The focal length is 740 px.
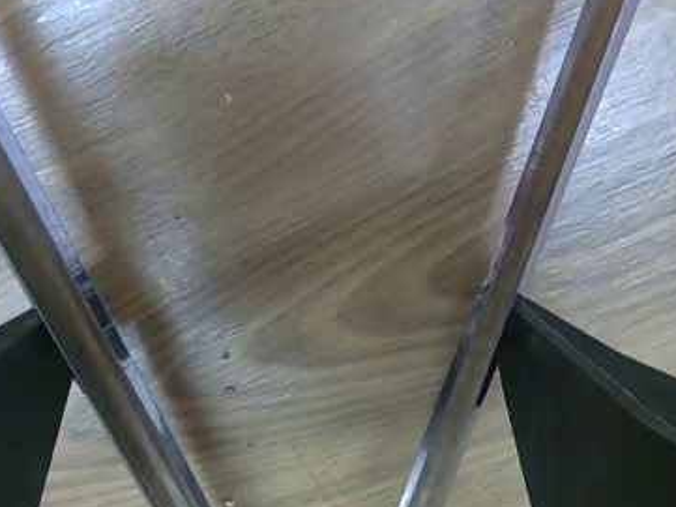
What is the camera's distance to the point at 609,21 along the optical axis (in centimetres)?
13.5

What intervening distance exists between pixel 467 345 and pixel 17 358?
0.09 meters

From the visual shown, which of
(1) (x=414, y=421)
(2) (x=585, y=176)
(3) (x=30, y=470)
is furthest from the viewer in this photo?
(1) (x=414, y=421)

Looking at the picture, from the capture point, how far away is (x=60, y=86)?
13.6cm

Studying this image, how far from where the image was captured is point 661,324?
0.16 meters

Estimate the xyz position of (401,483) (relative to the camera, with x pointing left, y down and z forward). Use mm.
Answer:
(-15, 54, 175)

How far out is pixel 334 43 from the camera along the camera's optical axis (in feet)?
0.44

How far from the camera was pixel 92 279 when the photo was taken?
0.15 metres

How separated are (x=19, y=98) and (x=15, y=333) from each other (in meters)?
0.05

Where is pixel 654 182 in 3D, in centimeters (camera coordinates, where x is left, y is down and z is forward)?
(-6.3, -1.4, 14.7)

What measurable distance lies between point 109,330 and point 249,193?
0.140ft

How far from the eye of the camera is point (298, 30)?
0.13 m

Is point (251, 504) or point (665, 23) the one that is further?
point (251, 504)

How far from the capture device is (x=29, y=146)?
5.50 inches

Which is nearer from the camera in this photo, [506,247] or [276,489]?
[506,247]

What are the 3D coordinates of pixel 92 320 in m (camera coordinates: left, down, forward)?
(0.051, 0.014, 0.150)

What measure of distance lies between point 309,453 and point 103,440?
47 millimetres

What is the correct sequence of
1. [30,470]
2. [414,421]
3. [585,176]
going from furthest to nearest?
[414,421] > [585,176] > [30,470]

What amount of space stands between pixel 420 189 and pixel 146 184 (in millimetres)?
54

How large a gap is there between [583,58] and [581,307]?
52 mm

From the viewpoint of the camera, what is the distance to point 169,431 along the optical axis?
0.17m

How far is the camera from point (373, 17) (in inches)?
5.23
